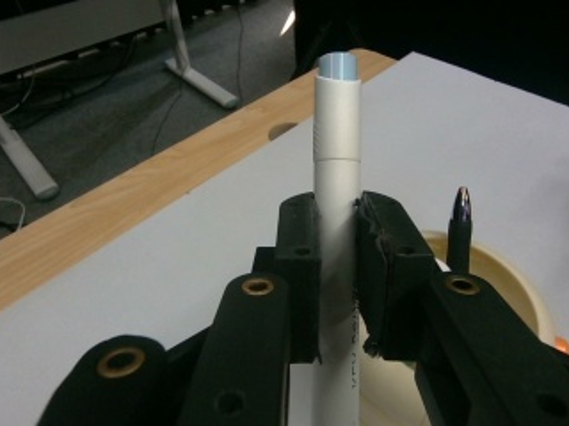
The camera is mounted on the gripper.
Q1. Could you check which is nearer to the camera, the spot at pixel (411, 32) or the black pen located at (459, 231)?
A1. black pen located at (459, 231)

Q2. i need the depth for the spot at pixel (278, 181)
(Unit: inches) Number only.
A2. 15

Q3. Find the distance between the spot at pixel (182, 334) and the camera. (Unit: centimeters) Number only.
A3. 28

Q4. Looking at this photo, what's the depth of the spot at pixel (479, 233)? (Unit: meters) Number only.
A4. 0.33

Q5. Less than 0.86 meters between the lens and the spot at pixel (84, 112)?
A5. No.

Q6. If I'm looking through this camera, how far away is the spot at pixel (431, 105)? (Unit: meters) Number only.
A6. 0.47

